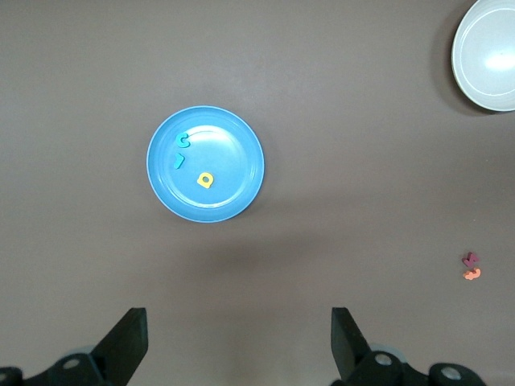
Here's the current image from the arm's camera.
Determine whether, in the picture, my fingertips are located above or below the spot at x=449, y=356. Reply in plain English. In the picture, the fingertips are above the spot at x=449, y=356.
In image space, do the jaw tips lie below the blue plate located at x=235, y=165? Yes.
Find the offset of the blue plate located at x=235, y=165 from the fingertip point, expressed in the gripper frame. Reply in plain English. Approximately 3.3 cm to the left, 8.3 cm up and 39.1 cm forward.
